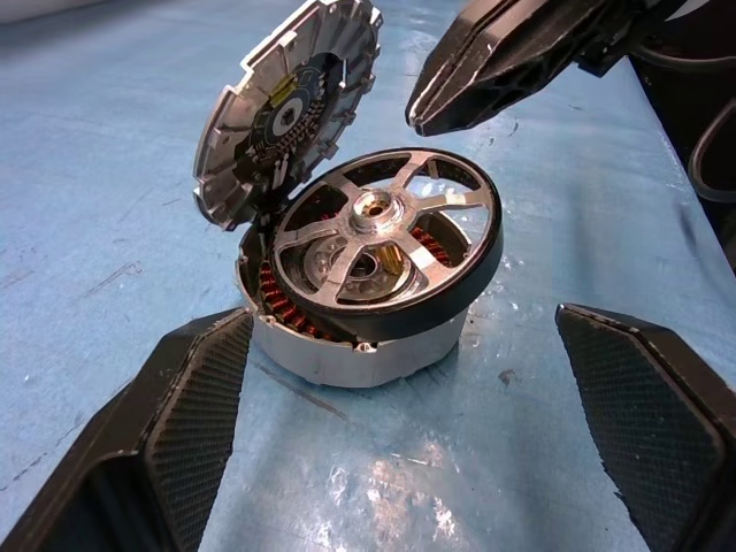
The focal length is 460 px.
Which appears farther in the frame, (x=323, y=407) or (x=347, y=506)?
(x=323, y=407)

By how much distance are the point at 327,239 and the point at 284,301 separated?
0.084 ft

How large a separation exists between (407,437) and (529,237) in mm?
136

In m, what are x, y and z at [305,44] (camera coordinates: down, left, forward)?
(-0.065, 0.017, 0.122)

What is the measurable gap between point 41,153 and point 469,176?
28.0 cm

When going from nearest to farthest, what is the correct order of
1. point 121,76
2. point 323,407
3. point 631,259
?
point 323,407
point 631,259
point 121,76

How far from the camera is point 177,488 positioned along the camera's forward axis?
6.7 centimetres

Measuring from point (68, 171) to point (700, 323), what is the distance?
346 millimetres

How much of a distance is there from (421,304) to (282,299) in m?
0.049

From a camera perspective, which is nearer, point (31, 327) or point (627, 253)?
point (31, 327)

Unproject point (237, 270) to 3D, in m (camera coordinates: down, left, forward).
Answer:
(-0.004, 0.045, 0.156)

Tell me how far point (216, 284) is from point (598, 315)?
0.162m

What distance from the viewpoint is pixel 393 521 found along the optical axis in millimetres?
134

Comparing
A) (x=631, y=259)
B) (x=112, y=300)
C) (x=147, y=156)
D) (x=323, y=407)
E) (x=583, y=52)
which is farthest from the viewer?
(x=147, y=156)

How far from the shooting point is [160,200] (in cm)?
25.1

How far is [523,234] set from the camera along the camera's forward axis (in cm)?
24.2

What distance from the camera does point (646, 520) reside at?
0.073 meters

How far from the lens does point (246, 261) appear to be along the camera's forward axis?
15.9cm

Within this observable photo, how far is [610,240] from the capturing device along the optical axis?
0.241 meters

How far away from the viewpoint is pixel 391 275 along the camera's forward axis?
0.149 meters

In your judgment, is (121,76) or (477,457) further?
(121,76)

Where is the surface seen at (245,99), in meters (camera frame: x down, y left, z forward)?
(-0.047, 0.031, 0.115)

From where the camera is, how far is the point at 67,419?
0.154m
